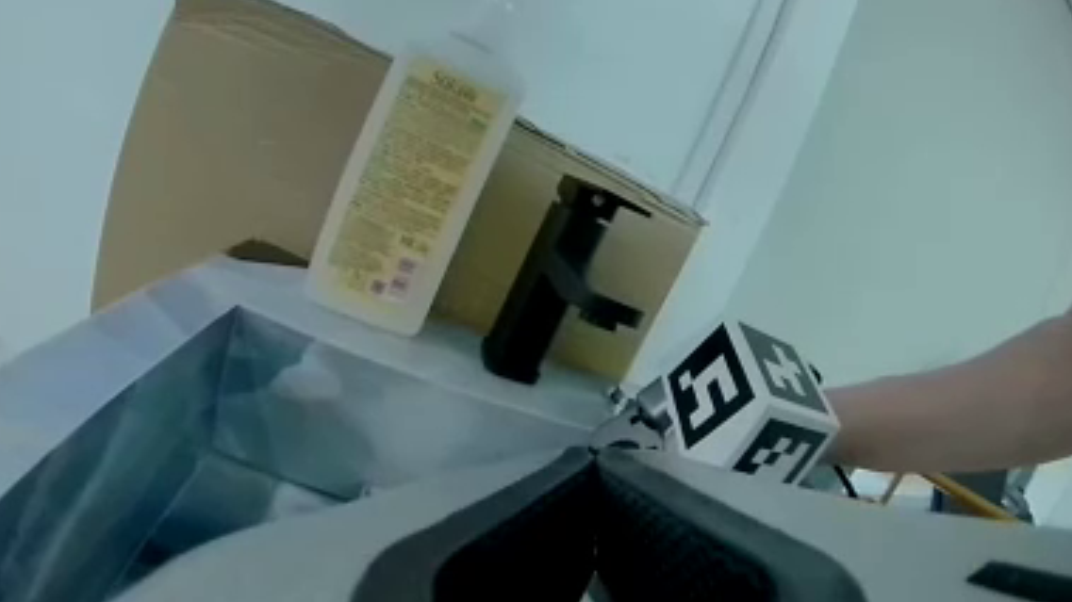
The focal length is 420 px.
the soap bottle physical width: 9.3 cm
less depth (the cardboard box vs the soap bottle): The soap bottle
